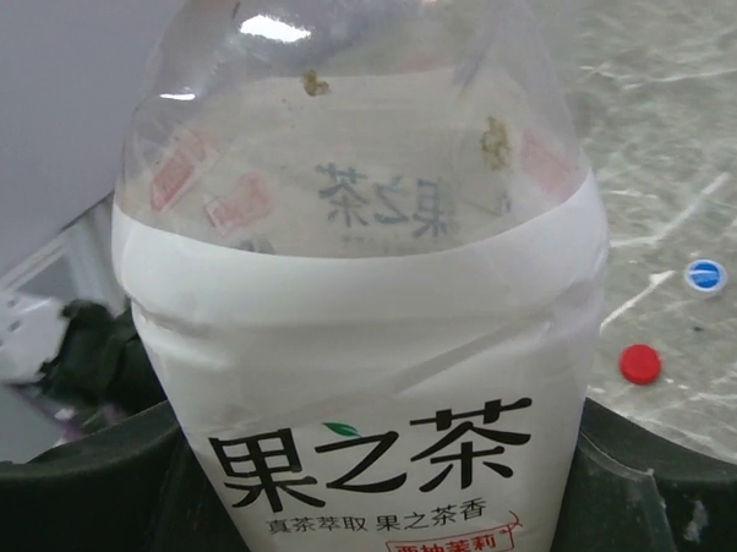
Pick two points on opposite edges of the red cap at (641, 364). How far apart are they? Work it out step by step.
Actual size ≈ 3.1 cm
Endpoints: (621, 360), (660, 369)
Size in pixels = √((660 − 621)² + (369 − 360)²) = 40 px
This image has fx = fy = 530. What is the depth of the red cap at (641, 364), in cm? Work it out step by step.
Distance from the camera = focal length × actual size / size in pixels = 530 × 3.1 / 40 = 41.1 cm
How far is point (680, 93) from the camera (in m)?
0.534
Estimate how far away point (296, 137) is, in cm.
6.7
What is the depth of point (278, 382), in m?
0.069
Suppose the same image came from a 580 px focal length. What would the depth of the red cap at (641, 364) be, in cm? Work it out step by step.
Distance from the camera = focal length × actual size / size in pixels = 580 × 3.1 / 40 = 45.0 cm
